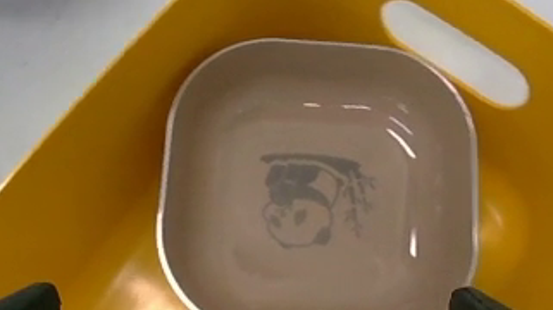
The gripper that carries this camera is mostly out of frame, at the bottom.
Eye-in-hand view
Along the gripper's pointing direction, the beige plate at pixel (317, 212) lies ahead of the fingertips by 14 cm.
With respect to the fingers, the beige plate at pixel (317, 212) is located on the right.
